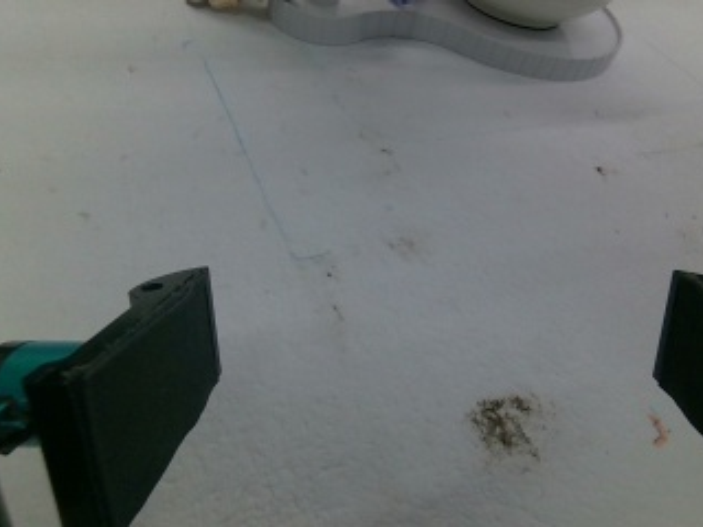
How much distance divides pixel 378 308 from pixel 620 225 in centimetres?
13.1

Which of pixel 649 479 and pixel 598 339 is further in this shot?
pixel 598 339

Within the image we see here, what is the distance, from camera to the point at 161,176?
18.8cm

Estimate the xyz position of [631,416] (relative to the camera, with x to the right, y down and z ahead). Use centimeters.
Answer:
(9.5, 5.2, 15.4)

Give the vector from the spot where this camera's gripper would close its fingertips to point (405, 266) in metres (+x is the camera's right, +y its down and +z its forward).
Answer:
(0.002, -0.006, 0.067)

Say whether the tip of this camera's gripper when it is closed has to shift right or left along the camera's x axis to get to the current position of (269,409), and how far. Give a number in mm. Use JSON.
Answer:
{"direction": "left", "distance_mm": 42}

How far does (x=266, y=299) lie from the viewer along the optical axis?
6.36 inches

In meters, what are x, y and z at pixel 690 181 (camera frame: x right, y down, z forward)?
(0.187, -0.046, 0.248)

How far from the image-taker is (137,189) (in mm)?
182

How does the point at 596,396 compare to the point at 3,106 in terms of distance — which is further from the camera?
the point at 3,106

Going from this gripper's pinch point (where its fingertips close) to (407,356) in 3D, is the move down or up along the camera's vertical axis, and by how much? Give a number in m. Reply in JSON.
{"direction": "down", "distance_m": 0.023}

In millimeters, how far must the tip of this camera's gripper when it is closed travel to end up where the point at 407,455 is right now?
53

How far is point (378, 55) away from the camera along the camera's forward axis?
0.890ft

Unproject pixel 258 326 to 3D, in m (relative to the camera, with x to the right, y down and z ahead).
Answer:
(-0.029, 0.020, 0.155)

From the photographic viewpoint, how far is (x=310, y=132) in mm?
219

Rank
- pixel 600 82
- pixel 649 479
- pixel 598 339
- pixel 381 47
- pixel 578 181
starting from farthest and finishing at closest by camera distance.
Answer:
1. pixel 600 82
2. pixel 381 47
3. pixel 578 181
4. pixel 598 339
5. pixel 649 479

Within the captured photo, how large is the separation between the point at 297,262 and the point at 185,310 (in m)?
0.088

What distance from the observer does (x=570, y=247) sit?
20.0 centimetres

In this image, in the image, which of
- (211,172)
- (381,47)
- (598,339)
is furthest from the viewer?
(381,47)

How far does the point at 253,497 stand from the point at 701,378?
106 mm

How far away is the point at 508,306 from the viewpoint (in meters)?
0.175

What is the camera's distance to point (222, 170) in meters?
0.196

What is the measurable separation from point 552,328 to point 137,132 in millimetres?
181

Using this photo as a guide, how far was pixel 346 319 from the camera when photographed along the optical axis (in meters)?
0.161

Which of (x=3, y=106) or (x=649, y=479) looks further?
(x=3, y=106)

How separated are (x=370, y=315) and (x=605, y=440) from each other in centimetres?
8.7

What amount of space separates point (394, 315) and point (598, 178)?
145 millimetres
